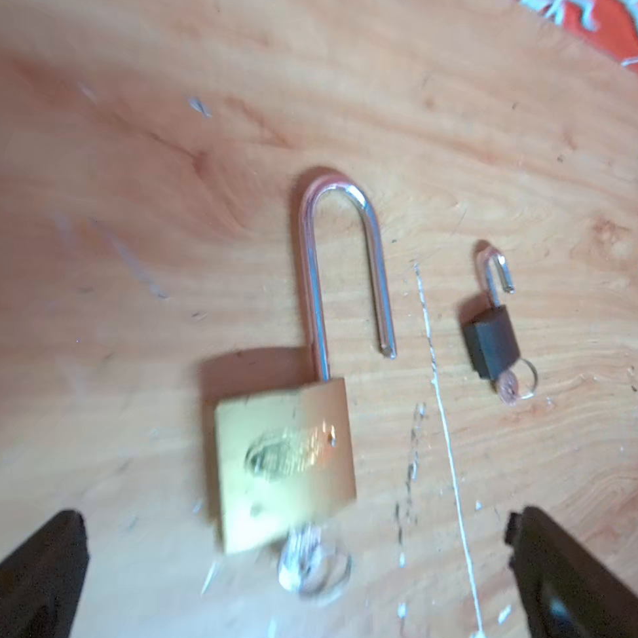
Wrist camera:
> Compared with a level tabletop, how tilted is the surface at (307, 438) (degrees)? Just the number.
5
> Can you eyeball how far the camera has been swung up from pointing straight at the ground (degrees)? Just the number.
34
